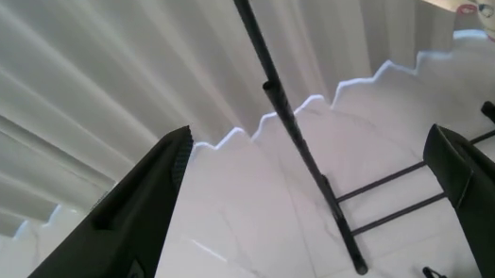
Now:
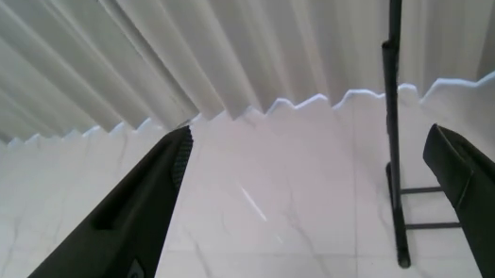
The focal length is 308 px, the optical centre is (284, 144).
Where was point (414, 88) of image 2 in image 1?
[320, 97]
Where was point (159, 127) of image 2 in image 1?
[72, 211]
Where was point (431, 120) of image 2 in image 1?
[344, 122]
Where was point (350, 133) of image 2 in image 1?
[276, 156]
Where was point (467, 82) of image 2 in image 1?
[365, 79]
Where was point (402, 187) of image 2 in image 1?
[337, 195]
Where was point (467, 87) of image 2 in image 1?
[366, 83]
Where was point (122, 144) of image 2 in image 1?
[34, 245]
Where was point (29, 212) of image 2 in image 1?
out of view
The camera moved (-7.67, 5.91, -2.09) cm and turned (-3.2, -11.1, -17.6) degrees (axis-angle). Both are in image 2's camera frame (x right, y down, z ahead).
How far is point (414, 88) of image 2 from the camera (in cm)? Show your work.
In image 1: (320, 97)
Lens distortion: small
With the camera's turn undone = (320, 97) rotated by (3.2, 11.1, 17.6) degrees = (399, 100)
Shift in x = 399 - 414 = -15 px
Pixels from centre = 399 - 284 = 115 px
Depth = (focal length * move right - pixels from centre * move ahead) / shift = (308 * (-7.67) - 115 * (-2.09)) / (-15) = (-2362.36 - (-240.35)) / (-15) = -2122.01 / (-15) = 141.5 cm
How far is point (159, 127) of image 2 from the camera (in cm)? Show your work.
In image 1: (72, 211)
Lens distortion: small
With the camera's turn undone = (72, 211) rotated by (3.2, 11.1, 17.6) degrees = (144, 136)
Shift in x = 144 - 159 = -15 px
Pixels from centre = 144 - 284 = -140 px
Depth = (focal length * move right - pixels from centre * move ahead) / shift = (308 * (-7.67) - (-140) * (-2.09)) / (-15) = (-2362.36 - 292.6) / (-15) = -2654.96 / (-15) = 177.0 cm
